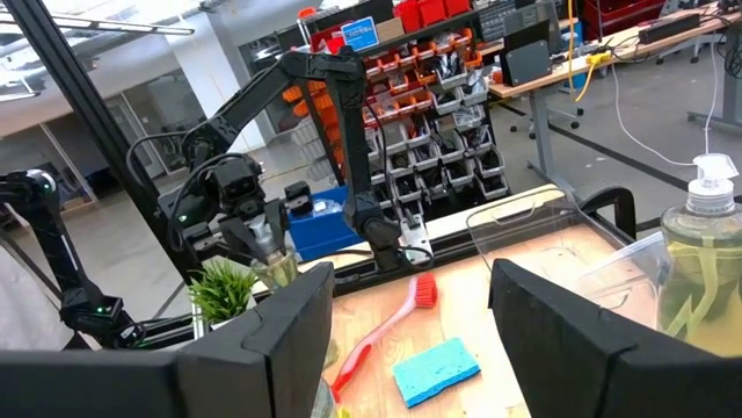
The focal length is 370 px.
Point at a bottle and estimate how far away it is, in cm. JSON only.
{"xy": [699, 311], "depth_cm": 30.9}
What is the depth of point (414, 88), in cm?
223.5
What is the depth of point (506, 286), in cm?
9.4
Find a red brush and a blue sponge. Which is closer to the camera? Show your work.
Red brush: at (423, 290), depth ≈ 62.7 cm
Blue sponge: at (444, 365), depth ≈ 48.8 cm
Compare the depths: 48.8 < 62.7
Answer: blue sponge
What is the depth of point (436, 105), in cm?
223.0
